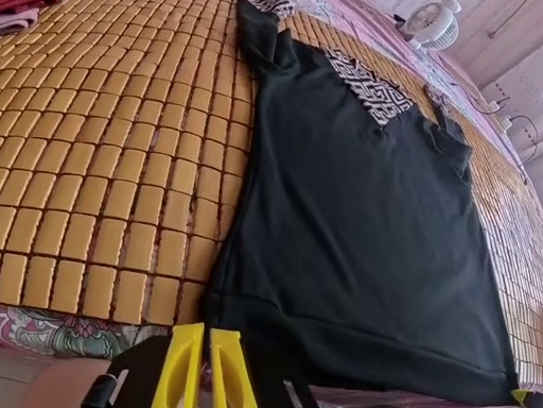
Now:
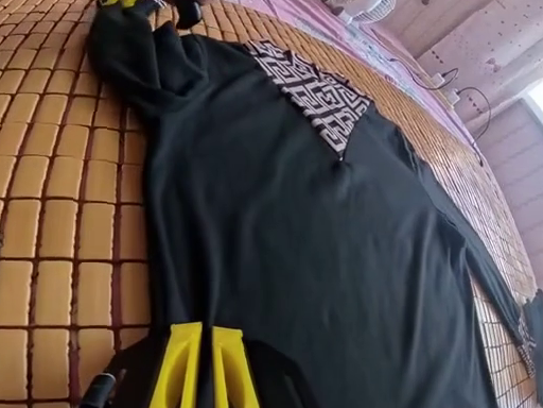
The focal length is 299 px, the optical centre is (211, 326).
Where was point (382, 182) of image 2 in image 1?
[409, 148]
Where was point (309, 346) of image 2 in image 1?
[353, 200]
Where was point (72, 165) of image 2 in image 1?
[230, 88]
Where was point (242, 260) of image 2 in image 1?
[318, 150]
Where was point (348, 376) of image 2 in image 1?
[377, 227]
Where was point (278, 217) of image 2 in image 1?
[338, 140]
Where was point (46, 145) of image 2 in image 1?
[214, 75]
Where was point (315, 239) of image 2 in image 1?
[359, 157]
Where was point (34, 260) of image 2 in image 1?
[213, 118]
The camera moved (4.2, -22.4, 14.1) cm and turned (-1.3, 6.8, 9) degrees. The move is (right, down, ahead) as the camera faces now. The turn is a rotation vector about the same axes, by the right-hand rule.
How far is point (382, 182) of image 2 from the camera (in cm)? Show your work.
Same point in image 1: (409, 148)
Lens distortion: too large to triangulate
Estimated depth ~ 36.1 cm
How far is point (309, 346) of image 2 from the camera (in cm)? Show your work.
Same point in image 1: (353, 200)
Lens distortion: too large to triangulate
Estimated depth ~ 23.9 cm
